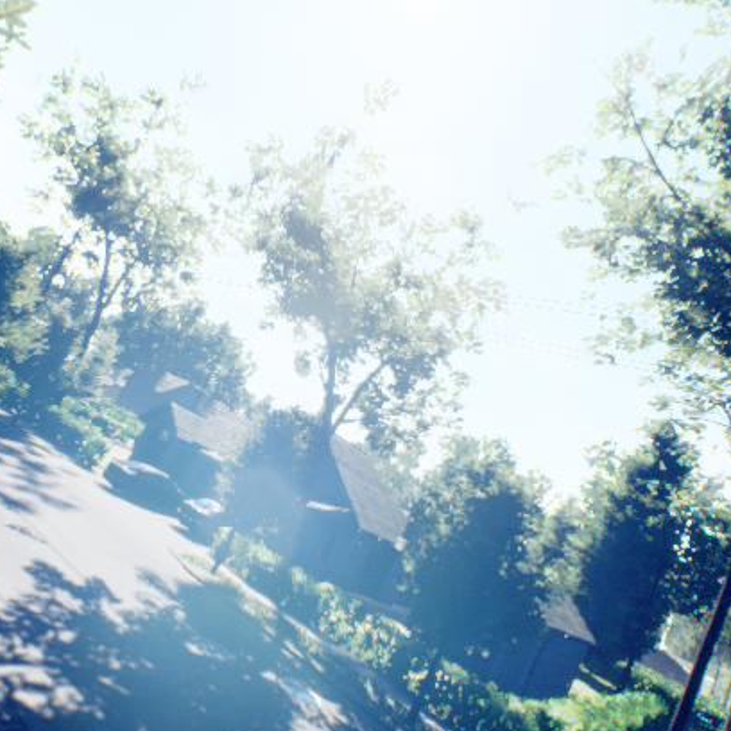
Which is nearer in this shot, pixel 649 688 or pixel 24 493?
pixel 24 493

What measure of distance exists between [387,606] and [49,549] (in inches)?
950

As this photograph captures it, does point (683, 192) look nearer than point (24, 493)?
No

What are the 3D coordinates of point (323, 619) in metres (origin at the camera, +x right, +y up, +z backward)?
(-1.60, -9.09, -19.92)

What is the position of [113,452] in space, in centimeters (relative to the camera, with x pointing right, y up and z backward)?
(-1906, -661, -4065)

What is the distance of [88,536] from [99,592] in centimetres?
443

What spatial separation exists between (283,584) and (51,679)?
1313cm

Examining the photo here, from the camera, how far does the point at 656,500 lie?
5116 centimetres

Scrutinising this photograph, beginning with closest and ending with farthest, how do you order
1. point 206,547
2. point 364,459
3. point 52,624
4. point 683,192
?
point 52,624 < point 683,192 < point 206,547 < point 364,459

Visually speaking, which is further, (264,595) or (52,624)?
(264,595)

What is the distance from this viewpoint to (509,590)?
13.9 meters

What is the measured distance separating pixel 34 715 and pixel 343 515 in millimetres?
24086

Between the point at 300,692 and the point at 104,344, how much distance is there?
6057 centimetres

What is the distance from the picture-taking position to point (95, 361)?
210 ft

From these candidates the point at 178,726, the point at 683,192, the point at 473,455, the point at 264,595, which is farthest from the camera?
the point at 264,595

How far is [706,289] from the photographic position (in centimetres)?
1840

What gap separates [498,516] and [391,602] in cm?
2251

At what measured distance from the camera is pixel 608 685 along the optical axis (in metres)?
55.9

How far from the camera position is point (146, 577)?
1477cm

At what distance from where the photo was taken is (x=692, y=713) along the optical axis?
6025 cm

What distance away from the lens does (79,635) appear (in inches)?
371

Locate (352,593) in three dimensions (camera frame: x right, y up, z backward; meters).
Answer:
(-0.91, -12.65, -31.00)

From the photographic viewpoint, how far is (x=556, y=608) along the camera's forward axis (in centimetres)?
2864
